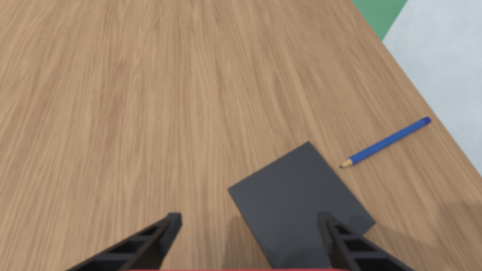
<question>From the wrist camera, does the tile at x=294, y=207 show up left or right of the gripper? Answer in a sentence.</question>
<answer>The tile at x=294, y=207 lies to the gripper's right.</answer>
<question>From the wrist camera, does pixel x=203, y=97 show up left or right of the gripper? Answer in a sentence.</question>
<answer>Pixel x=203, y=97 lies to the gripper's left.</answer>
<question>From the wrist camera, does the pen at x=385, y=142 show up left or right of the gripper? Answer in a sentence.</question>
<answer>The pen at x=385, y=142 lies to the gripper's right.</answer>
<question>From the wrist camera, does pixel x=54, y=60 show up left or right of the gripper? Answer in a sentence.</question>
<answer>Pixel x=54, y=60 lies to the gripper's left.</answer>
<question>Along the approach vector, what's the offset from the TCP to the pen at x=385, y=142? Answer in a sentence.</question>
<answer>In the pointing direction, the distance still to close between the jaws and the pen at x=385, y=142 is 0.092 m.</answer>
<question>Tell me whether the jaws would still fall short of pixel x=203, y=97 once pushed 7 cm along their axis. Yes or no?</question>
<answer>Yes.</answer>
